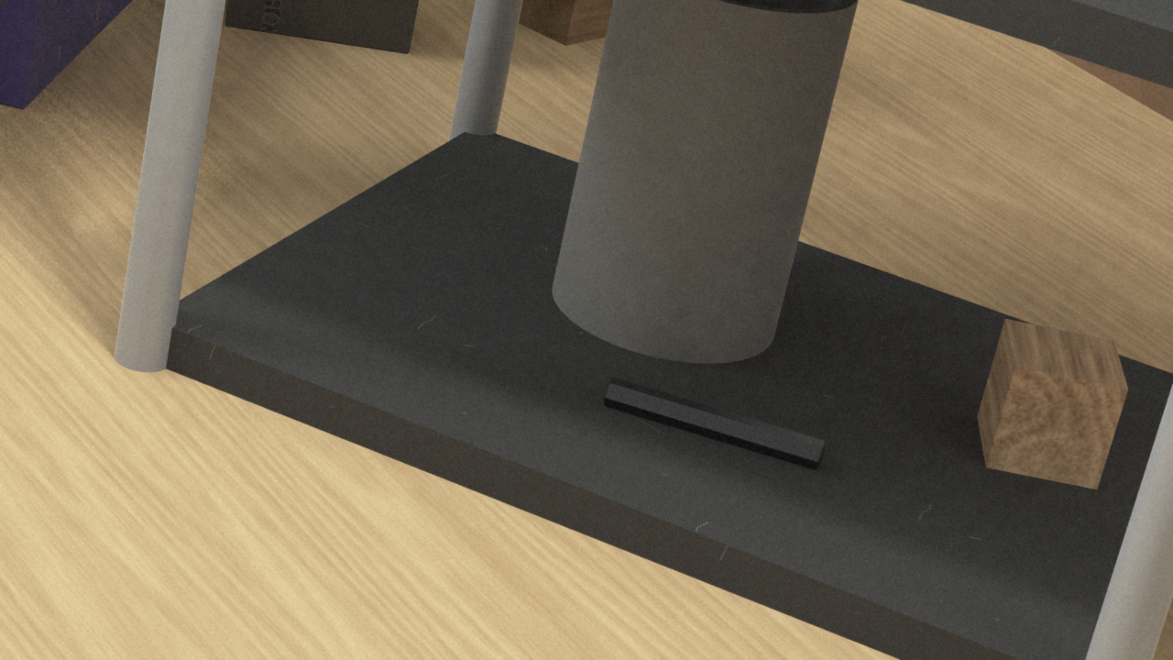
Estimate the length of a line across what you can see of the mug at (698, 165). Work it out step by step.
Real size: about 6.9 cm
Endpoints: (584, 141), (810, 190)
Size in the image = sqrt((810 - 584)^2 + (190 - 141)^2) = 231 px
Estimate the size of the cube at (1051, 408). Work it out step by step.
Real size: about 4.6 cm
Endpoints: (1037, 477), (1067, 331)
Size in the image = sqrt((1067 - 1037)^2 + (477 - 331)^2) = 149 px
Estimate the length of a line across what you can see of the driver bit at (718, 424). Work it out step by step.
Real size: about 6.4 cm
Endpoints: (606, 391), (822, 456)
Size in the image = sqrt((822 - 606)^2 + (456 - 391)^2) = 226 px
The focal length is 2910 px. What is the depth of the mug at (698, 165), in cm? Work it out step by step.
Depth = focal length * real size / size in the image = 2910 * 6.9 / 231 = 86.9 cm
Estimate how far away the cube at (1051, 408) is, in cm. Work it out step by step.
Depth = focal length * real size / size in the image = 2910 * 4.6 / 149 = 89.8 cm
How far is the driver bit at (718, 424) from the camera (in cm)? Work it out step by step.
Depth = focal length * real size / size in the image = 2910 * 6.4 / 226 = 82.4 cm
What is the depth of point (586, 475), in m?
0.799
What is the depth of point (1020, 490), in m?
0.843
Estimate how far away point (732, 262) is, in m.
0.865
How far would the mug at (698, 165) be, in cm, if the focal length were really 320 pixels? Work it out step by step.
Depth = focal length * real size / size in the image = 320 * 6.9 / 231 = 9.6 cm
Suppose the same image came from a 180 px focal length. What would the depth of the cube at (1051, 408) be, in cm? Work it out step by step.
Depth = focal length * real size / size in the image = 180 * 4.6 / 149 = 5.6 cm
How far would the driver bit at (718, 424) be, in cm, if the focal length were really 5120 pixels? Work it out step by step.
Depth = focal length * real size / size in the image = 5120 * 6.4 / 226 = 145.0 cm
